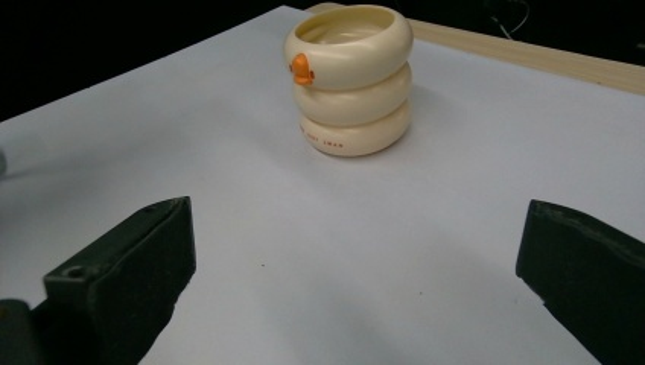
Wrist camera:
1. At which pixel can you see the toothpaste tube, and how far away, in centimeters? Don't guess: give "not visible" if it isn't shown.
not visible
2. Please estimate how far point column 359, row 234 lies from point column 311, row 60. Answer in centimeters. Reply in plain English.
Straight-line distance, point column 359, row 234 to point column 311, row 60: 12.9 cm.
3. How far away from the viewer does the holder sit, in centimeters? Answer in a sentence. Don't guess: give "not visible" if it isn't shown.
Measured from the camera, the holder is 23.7 cm away.
